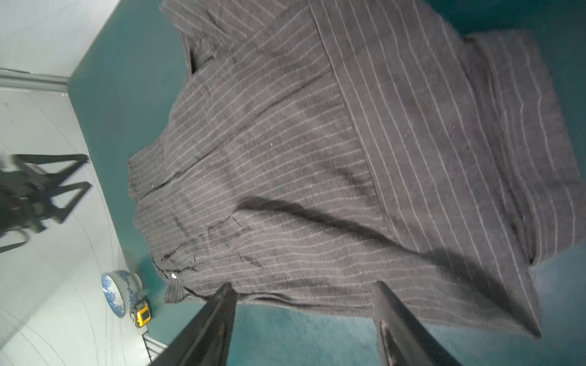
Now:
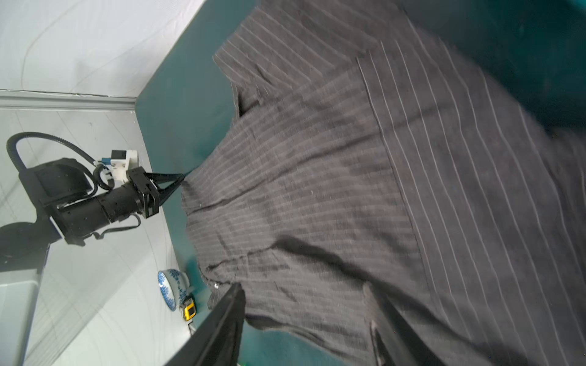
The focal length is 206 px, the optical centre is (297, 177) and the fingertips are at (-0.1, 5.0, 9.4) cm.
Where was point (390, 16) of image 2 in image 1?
out of view
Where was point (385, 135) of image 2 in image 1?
[336, 70]
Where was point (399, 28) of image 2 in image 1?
out of view
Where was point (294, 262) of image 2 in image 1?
[256, 217]
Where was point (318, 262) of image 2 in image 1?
[280, 213]
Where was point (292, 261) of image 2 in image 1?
[254, 217]
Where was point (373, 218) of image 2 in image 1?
[330, 158]
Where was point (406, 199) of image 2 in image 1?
[357, 131]
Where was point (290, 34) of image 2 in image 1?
out of view
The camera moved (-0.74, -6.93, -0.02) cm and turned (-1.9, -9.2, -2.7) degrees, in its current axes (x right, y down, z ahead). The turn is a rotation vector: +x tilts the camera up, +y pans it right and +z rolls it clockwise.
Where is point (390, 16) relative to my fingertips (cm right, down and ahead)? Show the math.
Match in image 1: out of view, so can't triangulate
Depth by eye: about 17.7 cm
Right of the camera: about 8.0 cm
Down from the camera: about -13.0 cm
Offset = (right, down, depth) - fingertips = (8.0, -13.0, 17.7) - (-0.1, 5.0, 9.4) = (8.1, -18.0, 8.3) cm
Would the fingertips close on that exact spot? no
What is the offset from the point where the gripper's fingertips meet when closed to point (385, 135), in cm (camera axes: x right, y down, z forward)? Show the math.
Match in image 1: (336, 70)
Lens distortion: small
Without the rotation = (336, 70) rotated by (1.9, 9.2, 2.7) degrees = (378, 59)
Disparity in y = 59 - 135 = -76 px
Pixels from centre = 59 - 177 = -118 px
Depth = (focal length * move down - pixels from centre * move ahead) / disparity = (206 * (-6.93) - (-118) * (-0.02)) / (-76) = (-1427.58 - 2.36) / (-76) = -1429.94 / (-76) = 18.8 cm
Right of the camera = (x - centre x) * depth / focal length = (385 - 297) * 18.8 / 206 = 8.0 cm
Down from the camera = (y - centre y) * depth / focal length = (135 - 177) * 18.8 / 206 = -3.8 cm
Offset = (right, down, depth) - fingertips = (8.0, -3.8, 18.8) - (-0.1, 5.0, 9.4) = (8.1, -8.8, 9.4) cm
Would the fingertips close on that exact spot? no
